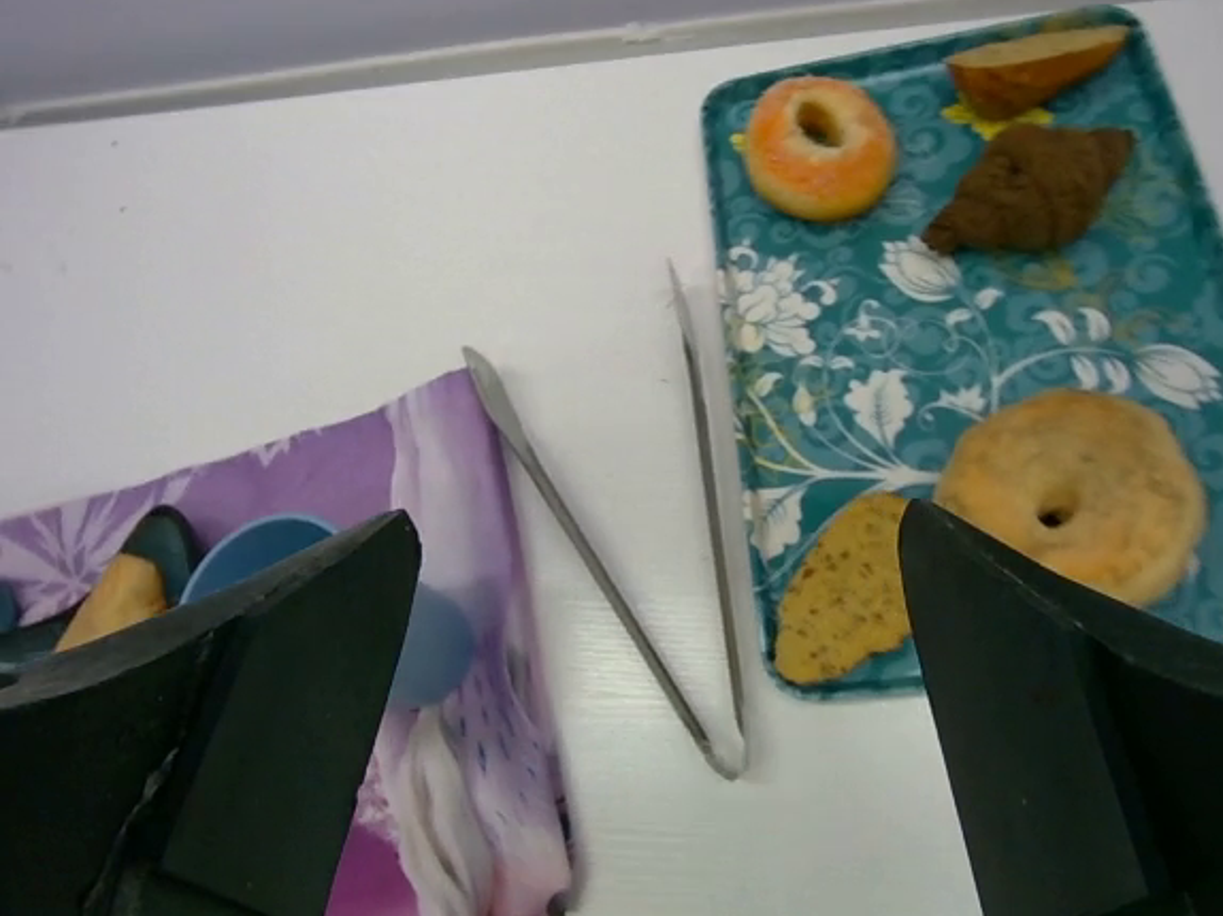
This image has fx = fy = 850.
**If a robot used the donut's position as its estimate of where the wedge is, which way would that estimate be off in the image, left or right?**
left

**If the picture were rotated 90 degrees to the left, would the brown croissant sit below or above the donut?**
above

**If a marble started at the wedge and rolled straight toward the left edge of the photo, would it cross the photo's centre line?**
yes

